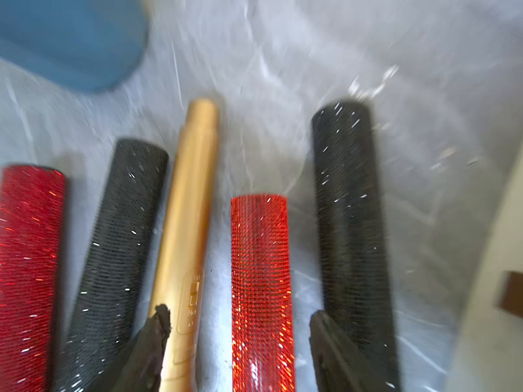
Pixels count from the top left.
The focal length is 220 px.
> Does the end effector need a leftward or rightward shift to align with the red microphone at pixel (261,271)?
Right for the red microphone at pixel (261,271).
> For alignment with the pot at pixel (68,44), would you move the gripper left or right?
Left, as far as I can tell.
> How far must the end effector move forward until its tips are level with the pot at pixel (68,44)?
About 11.3 cm.
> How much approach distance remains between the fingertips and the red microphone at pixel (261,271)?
It's 3.6 cm.
